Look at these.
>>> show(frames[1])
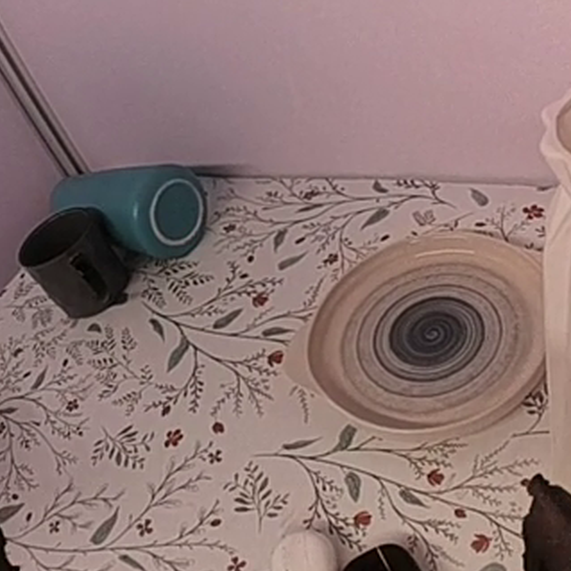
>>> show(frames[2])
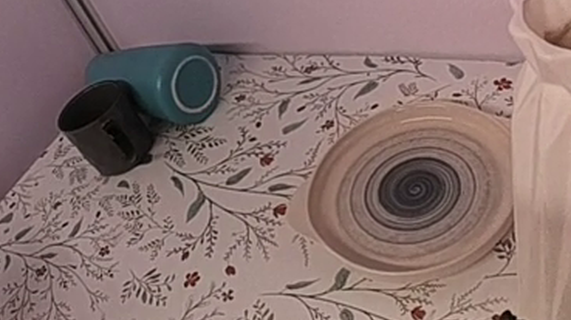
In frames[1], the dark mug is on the left.
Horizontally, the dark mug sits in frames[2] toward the left.
